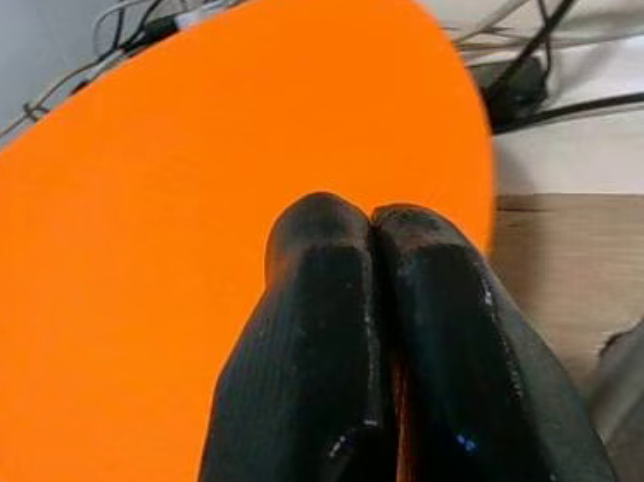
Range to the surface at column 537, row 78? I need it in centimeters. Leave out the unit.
45.5
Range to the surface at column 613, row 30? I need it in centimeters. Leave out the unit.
44.0
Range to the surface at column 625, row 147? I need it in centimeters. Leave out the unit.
38.5
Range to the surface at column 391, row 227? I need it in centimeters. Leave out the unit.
8.6
